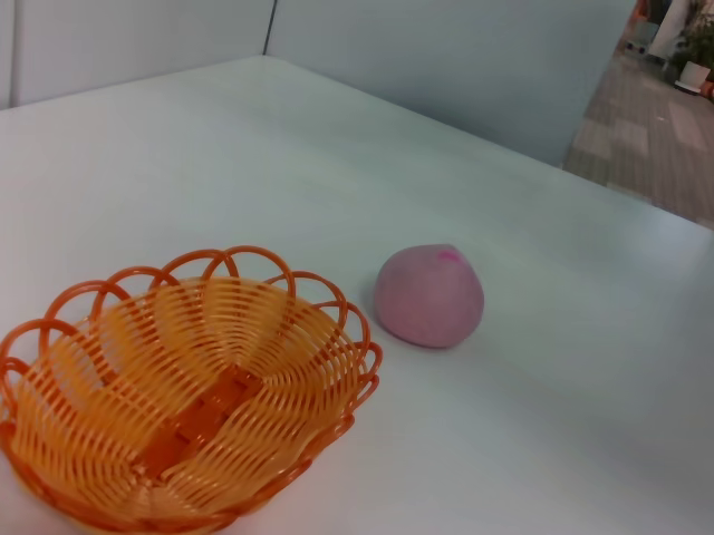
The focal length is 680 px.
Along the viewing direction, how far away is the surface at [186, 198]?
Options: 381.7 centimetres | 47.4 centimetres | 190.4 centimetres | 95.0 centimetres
47.4 centimetres
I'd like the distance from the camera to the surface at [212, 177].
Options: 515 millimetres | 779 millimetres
515 millimetres
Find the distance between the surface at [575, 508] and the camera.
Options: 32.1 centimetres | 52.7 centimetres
32.1 centimetres
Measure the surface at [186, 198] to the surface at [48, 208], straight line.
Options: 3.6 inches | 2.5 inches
3.6 inches
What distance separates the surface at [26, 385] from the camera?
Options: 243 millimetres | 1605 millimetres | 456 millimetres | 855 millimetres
243 millimetres
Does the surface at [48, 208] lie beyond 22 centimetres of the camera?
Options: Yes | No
Yes
